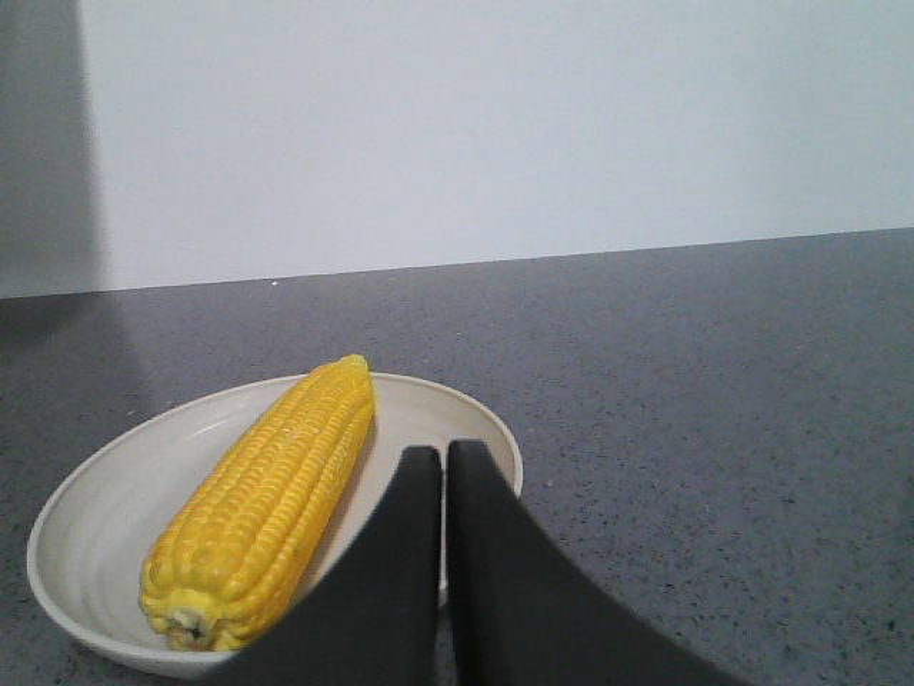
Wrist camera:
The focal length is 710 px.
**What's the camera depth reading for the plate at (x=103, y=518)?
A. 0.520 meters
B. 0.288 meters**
B

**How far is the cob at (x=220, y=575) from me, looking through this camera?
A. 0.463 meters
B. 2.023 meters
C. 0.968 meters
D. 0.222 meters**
D

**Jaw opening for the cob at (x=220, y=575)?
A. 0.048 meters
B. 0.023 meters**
A

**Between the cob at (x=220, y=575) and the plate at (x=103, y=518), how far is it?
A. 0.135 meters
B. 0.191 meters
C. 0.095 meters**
C

